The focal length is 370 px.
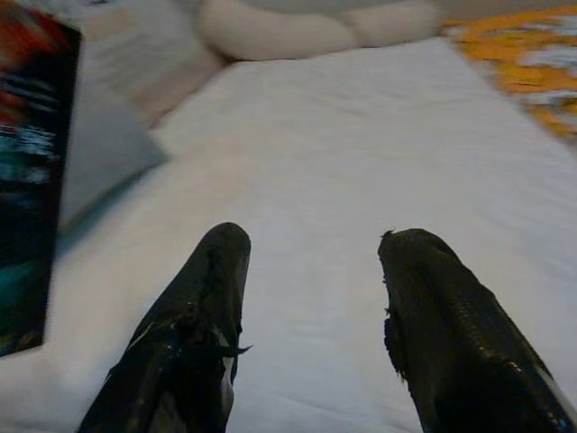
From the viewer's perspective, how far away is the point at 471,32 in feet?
3.422

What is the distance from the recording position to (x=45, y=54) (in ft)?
0.696

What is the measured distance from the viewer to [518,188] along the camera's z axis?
0.452m

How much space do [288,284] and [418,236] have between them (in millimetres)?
298

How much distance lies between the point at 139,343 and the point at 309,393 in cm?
27.7

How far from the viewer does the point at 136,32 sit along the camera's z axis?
89.5cm

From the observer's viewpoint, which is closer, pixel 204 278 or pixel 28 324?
pixel 204 278

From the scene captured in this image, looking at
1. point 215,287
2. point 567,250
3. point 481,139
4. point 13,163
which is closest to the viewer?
point 215,287

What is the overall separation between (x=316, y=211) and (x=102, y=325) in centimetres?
27.2

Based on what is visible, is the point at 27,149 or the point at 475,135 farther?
the point at 475,135

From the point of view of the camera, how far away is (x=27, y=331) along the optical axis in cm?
23.6

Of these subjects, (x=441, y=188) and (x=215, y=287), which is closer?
(x=215, y=287)

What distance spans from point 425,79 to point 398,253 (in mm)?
854

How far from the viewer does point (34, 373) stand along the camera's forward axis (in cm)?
34.7

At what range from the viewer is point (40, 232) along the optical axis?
0.231 metres

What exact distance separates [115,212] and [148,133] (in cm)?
17.8

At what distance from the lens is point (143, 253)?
0.443 meters

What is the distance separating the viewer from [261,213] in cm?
48.4

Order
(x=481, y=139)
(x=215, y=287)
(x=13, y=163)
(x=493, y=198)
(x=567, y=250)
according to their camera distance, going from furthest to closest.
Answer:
(x=481, y=139), (x=493, y=198), (x=567, y=250), (x=13, y=163), (x=215, y=287)

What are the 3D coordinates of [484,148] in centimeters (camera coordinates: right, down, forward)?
(29.2, -9.9, 53.9)

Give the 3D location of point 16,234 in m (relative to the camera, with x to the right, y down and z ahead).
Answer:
(-0.164, 0.012, 0.221)

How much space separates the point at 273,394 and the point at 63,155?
24.2cm

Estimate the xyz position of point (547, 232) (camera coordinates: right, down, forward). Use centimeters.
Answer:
(27.5, 1.8, 38.5)
